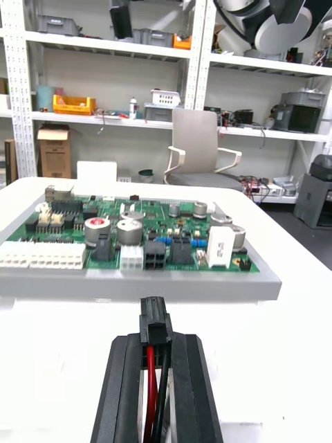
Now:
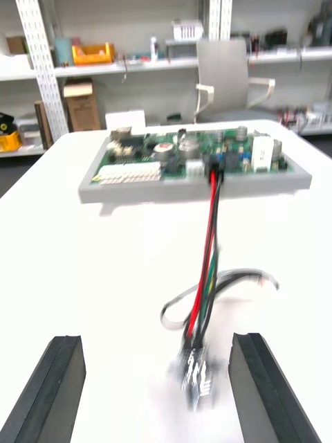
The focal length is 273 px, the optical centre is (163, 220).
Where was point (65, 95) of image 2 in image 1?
[38, 137]
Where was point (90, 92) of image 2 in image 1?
[65, 138]
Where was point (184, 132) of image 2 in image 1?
[136, 200]
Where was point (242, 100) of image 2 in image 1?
[211, 165]
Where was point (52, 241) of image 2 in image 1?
out of view
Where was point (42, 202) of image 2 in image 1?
out of view
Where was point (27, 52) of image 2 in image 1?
[7, 93]
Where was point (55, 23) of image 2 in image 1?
[41, 72]
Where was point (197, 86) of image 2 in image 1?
[170, 147]
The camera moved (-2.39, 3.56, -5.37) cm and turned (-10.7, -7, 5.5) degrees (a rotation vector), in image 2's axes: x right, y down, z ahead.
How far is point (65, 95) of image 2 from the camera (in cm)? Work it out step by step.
Same point in image 1: (38, 137)
Lens distortion: small
With the camera's turn undone = (38, 137) rotated by (10.7, 7, -5.5) degrees = (59, 95)
Shift in x = 59 - 65 = -6 px, too small to triangulate
Depth ≈ 226.7 cm
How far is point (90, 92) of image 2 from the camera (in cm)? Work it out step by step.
Same point in image 1: (65, 138)
Lens distortion: small
With the camera's turn undone = (65, 138) rotated by (10.7, 7, -5.5) degrees = (86, 92)
Shift in x = 86 - 90 = -4 px, too small to triangulate
Depth ≈ 226.0 cm
